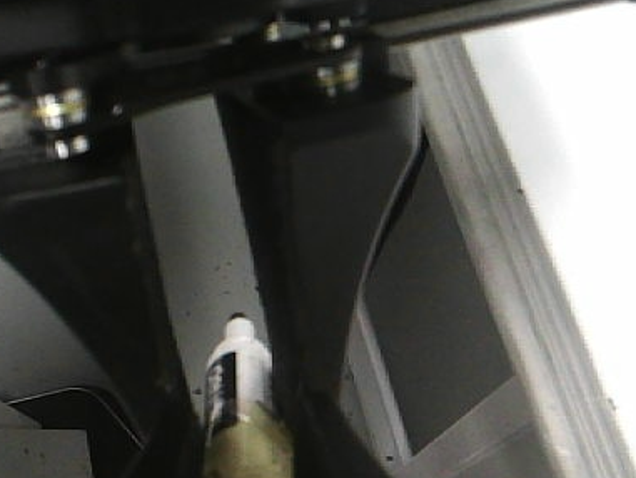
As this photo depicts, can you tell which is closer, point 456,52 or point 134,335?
point 134,335

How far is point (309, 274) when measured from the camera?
4.93 inches

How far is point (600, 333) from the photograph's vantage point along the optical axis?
232 millimetres

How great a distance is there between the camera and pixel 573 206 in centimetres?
24.4

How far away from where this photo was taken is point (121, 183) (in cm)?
11.6

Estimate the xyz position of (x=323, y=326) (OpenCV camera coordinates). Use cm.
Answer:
(0.1, 1.4, 13.1)

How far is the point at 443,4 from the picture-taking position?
0.122 m

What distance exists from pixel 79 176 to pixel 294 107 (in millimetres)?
33

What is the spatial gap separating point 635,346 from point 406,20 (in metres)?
0.141

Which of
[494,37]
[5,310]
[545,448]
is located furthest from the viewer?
[5,310]

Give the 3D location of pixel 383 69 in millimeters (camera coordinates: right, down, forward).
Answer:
(10, -26, 126)

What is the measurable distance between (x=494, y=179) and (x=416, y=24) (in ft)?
0.458

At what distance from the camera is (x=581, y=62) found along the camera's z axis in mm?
252

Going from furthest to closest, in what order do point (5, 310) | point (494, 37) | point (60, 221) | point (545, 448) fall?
point (5, 310) > point (494, 37) > point (545, 448) > point (60, 221)

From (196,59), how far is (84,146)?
21 millimetres

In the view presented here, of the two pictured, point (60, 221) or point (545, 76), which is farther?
point (545, 76)

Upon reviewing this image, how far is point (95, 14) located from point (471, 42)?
189 mm

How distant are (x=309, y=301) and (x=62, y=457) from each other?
0.824 metres

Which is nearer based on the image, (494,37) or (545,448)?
(545,448)

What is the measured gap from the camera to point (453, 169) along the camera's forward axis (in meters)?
0.262

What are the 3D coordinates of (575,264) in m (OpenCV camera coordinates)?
(0.073, 0.007, 0.240)

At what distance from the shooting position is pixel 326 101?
12.0cm

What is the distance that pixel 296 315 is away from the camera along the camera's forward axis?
12.7cm
